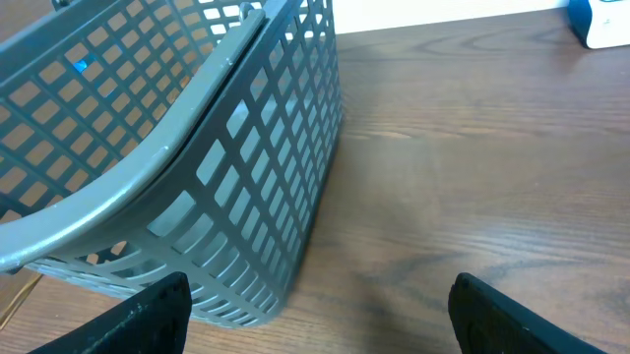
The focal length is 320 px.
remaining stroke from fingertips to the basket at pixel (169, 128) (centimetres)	5.7
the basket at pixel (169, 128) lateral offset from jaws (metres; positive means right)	-0.061
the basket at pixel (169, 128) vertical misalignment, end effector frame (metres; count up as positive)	0.032
